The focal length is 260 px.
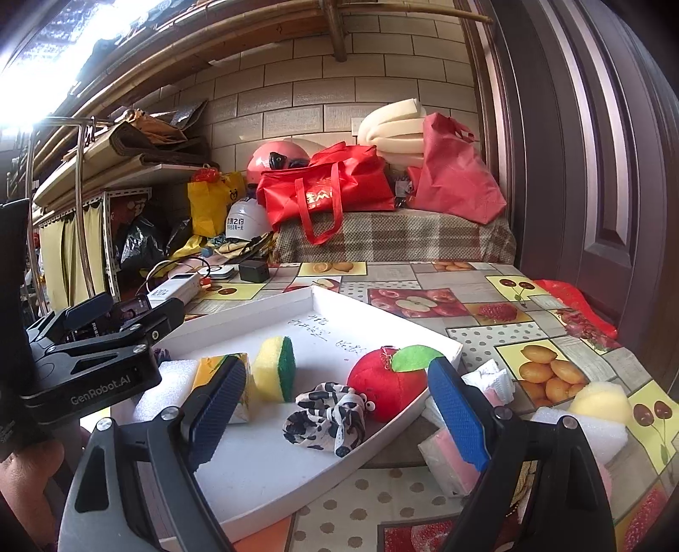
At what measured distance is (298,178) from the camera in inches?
28.75

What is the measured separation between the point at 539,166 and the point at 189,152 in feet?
4.233

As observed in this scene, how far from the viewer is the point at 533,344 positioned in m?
0.274

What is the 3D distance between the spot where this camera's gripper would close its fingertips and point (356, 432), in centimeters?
6.7

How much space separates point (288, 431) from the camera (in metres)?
0.165

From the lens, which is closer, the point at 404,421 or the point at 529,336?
the point at 404,421

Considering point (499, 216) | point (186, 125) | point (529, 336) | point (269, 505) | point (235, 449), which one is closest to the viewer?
point (269, 505)

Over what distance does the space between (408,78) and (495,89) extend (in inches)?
15.70

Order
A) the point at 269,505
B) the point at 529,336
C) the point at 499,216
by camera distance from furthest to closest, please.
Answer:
1. the point at 499,216
2. the point at 529,336
3. the point at 269,505

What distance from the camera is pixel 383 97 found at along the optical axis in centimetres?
86.6

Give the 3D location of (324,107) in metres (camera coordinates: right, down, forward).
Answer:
(-0.051, -0.762, 0.911)

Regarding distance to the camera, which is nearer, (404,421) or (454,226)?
(404,421)

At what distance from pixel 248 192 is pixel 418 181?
0.592 metres

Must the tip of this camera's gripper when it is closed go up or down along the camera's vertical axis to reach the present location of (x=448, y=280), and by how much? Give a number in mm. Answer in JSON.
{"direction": "up", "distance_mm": 53}

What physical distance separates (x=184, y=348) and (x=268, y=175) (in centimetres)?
63.1

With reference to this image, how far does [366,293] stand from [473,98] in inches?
41.40

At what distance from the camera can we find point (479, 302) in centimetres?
40.9

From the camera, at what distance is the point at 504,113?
23.26 inches

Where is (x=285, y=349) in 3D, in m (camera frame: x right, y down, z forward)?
(-0.047, 0.057, 0.239)

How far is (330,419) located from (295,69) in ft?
4.200

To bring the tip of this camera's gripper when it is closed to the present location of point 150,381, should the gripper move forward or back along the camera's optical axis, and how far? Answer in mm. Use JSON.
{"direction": "back", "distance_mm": 35}

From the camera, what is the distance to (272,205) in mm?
746

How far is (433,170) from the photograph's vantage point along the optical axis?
0.647 m

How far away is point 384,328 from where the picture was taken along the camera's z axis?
1.004 ft

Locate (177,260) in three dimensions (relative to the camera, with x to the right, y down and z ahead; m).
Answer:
(-0.625, -0.109, 0.893)

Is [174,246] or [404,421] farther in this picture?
[174,246]

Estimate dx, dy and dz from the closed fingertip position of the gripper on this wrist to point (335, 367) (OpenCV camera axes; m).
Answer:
(-0.001, 0.047, 0.142)
